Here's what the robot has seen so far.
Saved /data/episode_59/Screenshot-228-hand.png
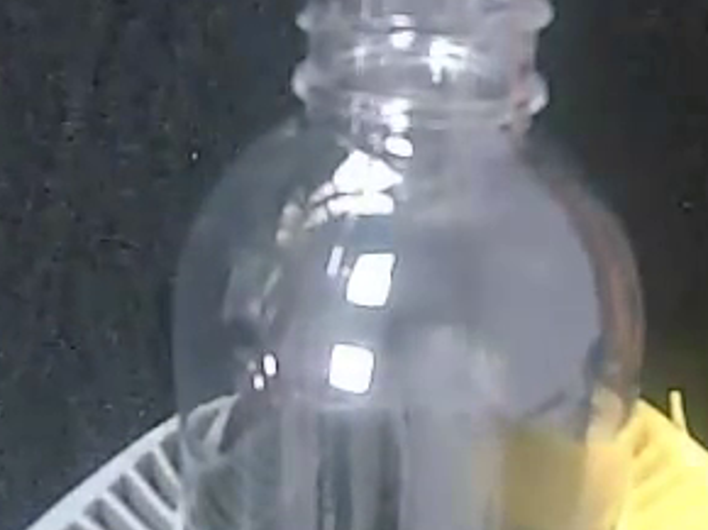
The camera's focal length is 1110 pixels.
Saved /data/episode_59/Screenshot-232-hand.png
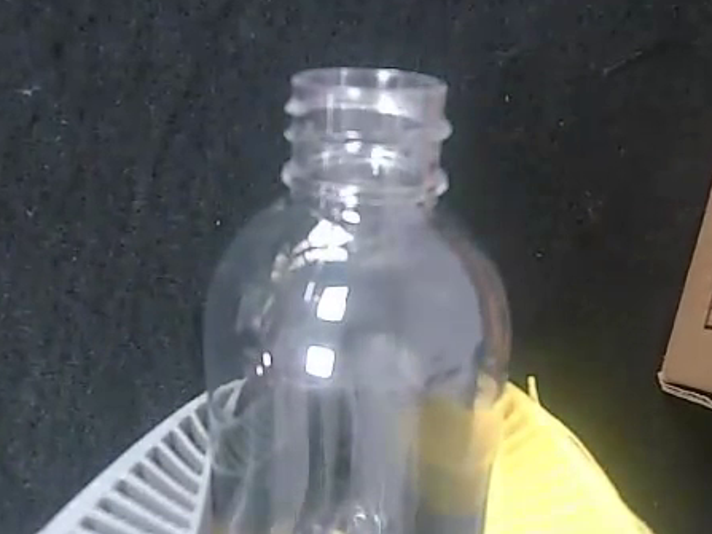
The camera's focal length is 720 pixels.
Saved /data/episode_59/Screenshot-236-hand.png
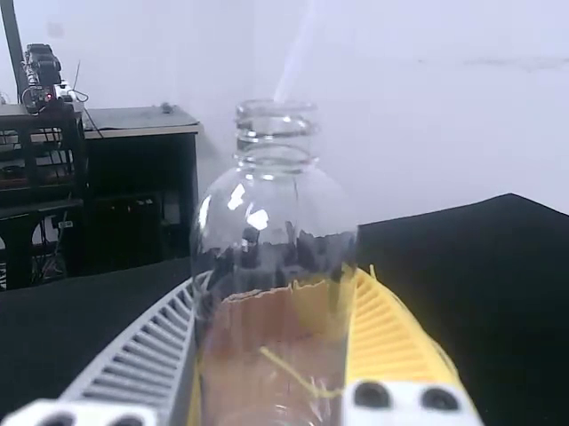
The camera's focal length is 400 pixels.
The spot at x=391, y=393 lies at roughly 3.0 inches from the camera.
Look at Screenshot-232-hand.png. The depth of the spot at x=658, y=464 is 7.0 inches.
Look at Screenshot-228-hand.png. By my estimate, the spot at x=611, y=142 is 7.1 inches from the camera.
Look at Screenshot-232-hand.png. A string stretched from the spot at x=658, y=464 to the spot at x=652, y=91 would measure 3.7 inches.
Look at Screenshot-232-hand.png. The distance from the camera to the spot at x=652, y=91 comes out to 7.3 inches.
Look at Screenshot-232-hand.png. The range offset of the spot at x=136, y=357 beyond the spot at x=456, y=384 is 3.3 inches.
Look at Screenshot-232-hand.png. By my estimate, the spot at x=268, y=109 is 7.2 inches from the camera.
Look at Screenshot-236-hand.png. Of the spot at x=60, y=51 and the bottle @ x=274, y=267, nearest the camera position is the bottle @ x=274, y=267.
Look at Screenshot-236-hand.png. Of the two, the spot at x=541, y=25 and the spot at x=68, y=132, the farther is the spot at x=68, y=132.
